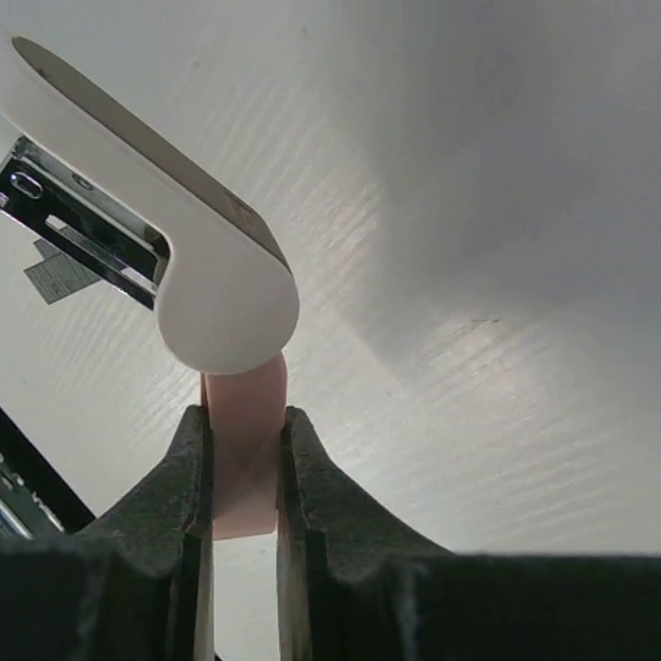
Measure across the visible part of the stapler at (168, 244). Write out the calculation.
Real size ≈ 6.1 cm
Opposite edges: (21, 136), (290, 334)
Apparent size = √((290 - 21)² + (334 - 136)²) = 334 px
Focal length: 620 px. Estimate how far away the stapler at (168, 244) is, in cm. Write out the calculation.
Distance from the camera = focal length · real size / apparent size = 620 · 6.1 / 334 = 11.3 cm
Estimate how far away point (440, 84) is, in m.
0.129
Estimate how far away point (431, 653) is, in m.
0.033
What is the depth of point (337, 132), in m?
0.147
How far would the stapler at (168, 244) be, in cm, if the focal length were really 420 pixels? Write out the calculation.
Distance from the camera = focal length · real size / apparent size = 420 · 6.1 / 334 = 7.7 cm
